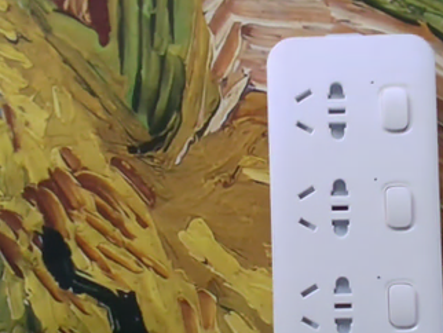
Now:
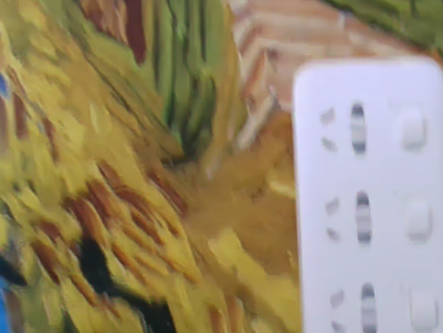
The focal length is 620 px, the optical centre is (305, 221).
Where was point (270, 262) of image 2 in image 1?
[244, 254]
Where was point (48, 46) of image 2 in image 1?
[8, 28]
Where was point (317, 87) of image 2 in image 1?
[292, 64]
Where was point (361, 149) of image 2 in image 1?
[339, 132]
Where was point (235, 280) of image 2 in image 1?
[208, 273]
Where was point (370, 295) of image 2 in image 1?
[345, 288]
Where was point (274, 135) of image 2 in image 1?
[248, 119]
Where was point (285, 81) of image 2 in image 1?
[260, 61]
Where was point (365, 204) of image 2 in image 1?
[342, 192]
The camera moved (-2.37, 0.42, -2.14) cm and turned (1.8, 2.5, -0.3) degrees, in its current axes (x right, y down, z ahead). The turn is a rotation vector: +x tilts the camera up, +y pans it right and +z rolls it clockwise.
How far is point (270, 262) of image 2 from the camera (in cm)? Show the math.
Match in image 1: (244, 254)
Lens distortion: small
With the camera's turn undone = (244, 254) rotated by (-1.8, -2.5, 0.3) degrees = (216, 273)
Shift in x = 216 - 270 = -54 px
Pixels from centre = 216 - 305 = -89 px
Depth = (focal length * move right - pixels from centre * move ahead) / shift = (620 * (-2.37) - (-89) * (-2.14)) / (-54) = (-1469.4 - 190.46) / (-54) = -1659.86 / (-54) = 30.7 cm
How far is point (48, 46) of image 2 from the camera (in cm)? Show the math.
Match in image 1: (8, 28)
Lens distortion: small
With the camera's turn undone = (8, 28) rotated by (-1.8, -2.5, 0.3) degrees = (-22, 44)
Shift in x = -22 - 48 = -70 px
Pixels from centre = -22 - 305 = -327 px
Depth = (focal length * move right - pixels from centre * move ahead) / shift = (620 * (-2.37) - (-327) * (-2.14)) / (-70) = (-1469.4 - 699.78) / (-70) = -2169.18 / (-70) = 31.0 cm
